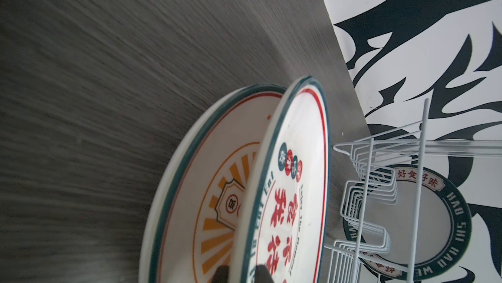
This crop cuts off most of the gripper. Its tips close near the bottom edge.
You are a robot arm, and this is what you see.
Prompt: Which would be closer to the fingertips, the dark-green-ringed plate near (446, 224) or the orange sunburst near (213, 215)?
Response: orange sunburst

Prompt: How far forward is the top plate near (297, 193), measured from the fingertips along where the gripper points? Answer in inches.
Response: 3.3

Prompt: does the gripper need to shift left to line up with the top plate near (297, 193)
Response: nope

